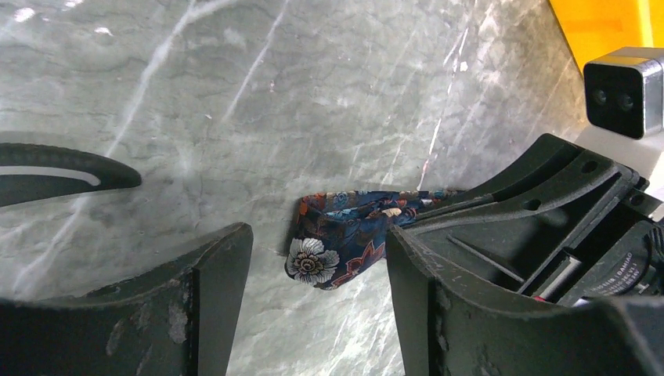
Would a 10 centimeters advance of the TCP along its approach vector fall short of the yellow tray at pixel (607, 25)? yep
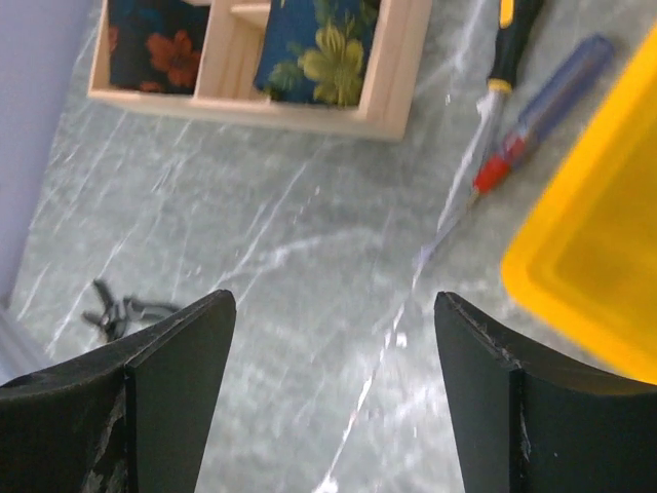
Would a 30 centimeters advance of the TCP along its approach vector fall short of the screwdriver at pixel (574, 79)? nope
